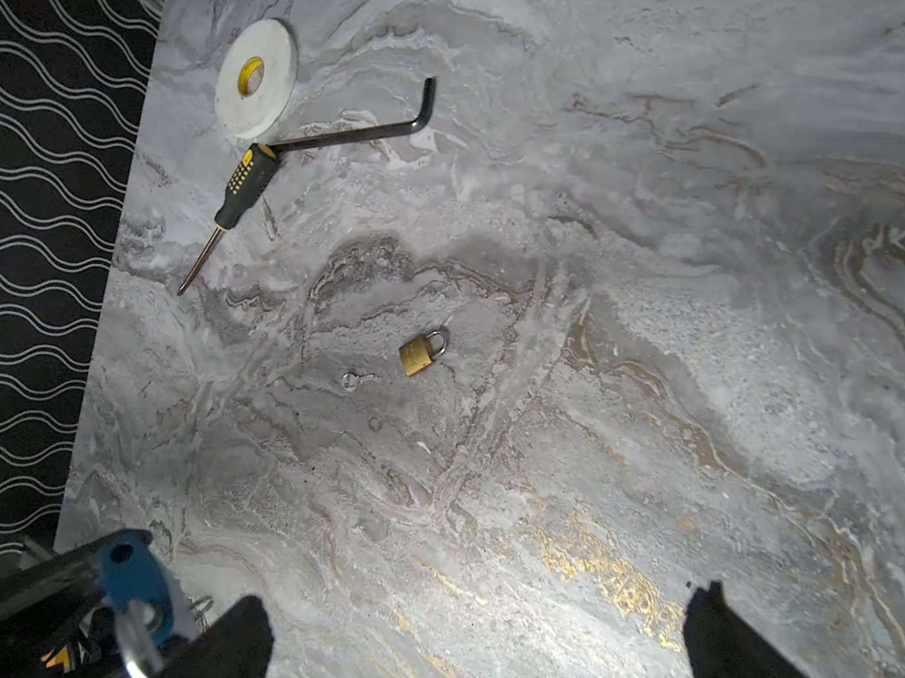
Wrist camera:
Query: How far away is the brass lock at column 421, row 353 from the hand's fingertips?
Result: Approximately 10.3in.
Query: Up or down, going by the wrist camera, to point the end effector at the hex key at column 360, row 135?
Result: Up from the camera's view.
Query: Is the small key at column 356, row 380 to the gripper's left or to its right?
Result: Should be left.
Query: If the gripper moves 20in in the direction it points, is it still short of the small key at column 356, row 380, or not?
Result: No
Query: how much do we shift the wrist sideways to center the fingers on the hex key at column 360, row 135
Result: My estimate is 4.0in to the left.
